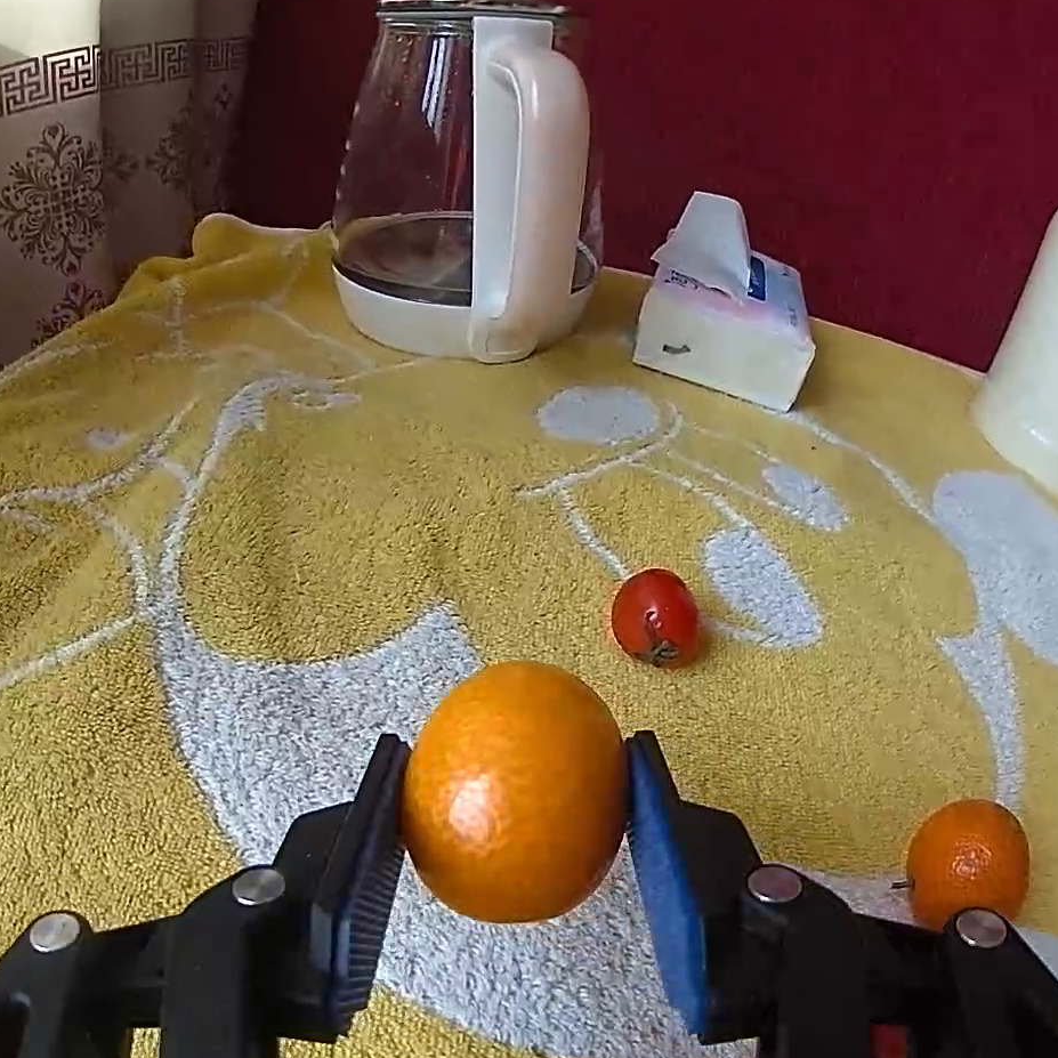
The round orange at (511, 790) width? about 36 millimetres
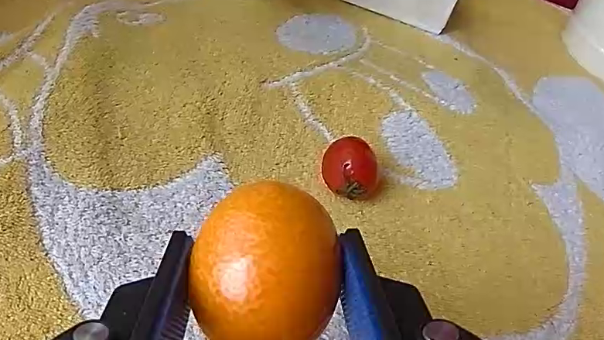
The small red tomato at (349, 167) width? about 28 millimetres
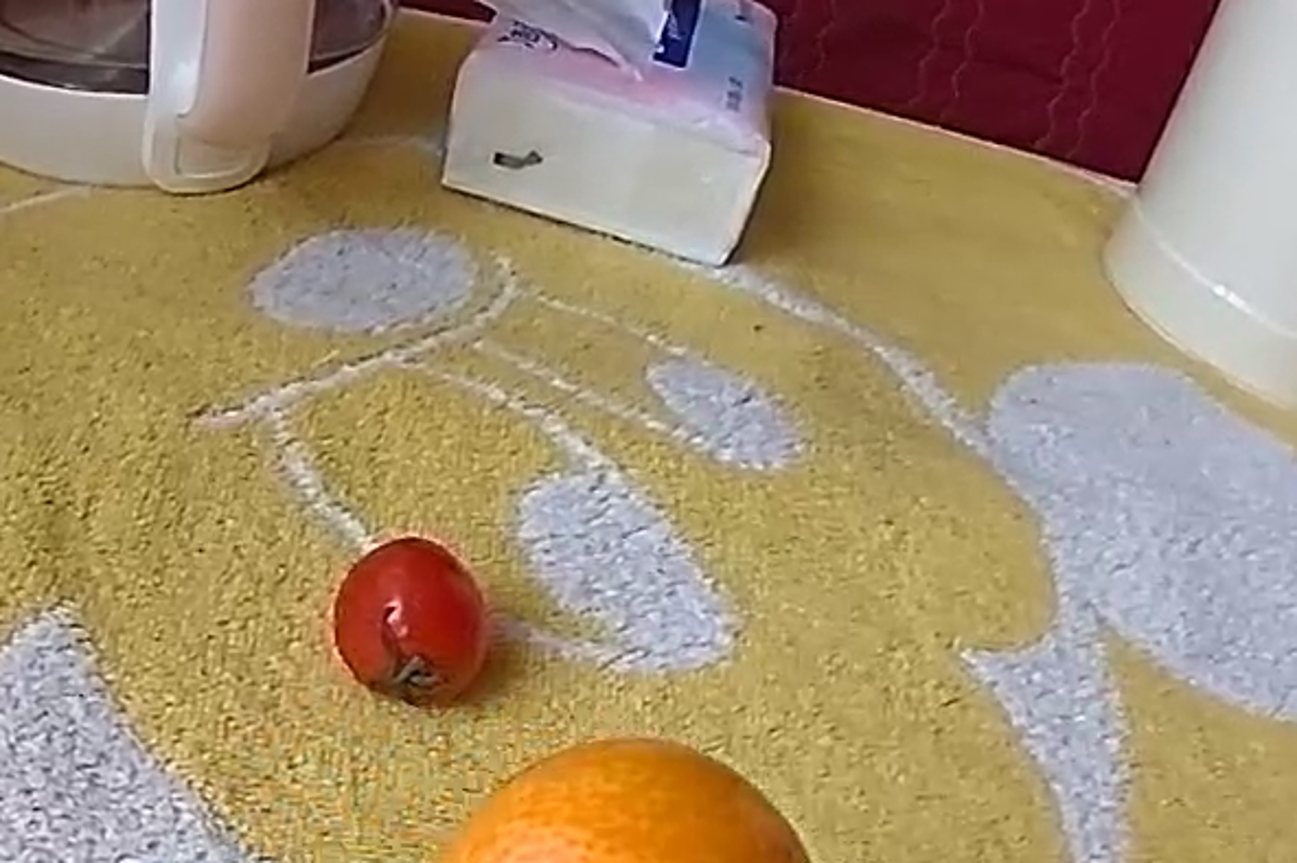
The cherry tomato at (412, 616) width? about 28 millimetres
